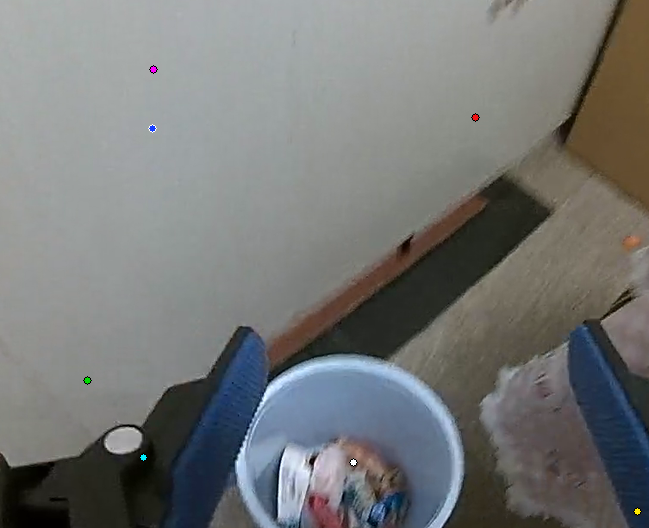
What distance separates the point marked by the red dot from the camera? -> Roughly 83.8 cm.
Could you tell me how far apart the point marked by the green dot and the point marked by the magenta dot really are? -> Roughly 38.5 cm.
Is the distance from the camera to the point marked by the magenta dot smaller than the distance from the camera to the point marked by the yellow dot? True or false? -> False.
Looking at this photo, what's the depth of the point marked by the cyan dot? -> Roughly 7.8 cm.
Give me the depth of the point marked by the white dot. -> Roughly 74.9 cm.
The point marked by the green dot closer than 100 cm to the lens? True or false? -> True.
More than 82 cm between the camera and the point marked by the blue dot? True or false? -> False.
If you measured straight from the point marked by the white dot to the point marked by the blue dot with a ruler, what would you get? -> Roughly 54.9 cm.
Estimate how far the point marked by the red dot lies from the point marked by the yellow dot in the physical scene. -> Roughly 84.6 cm.
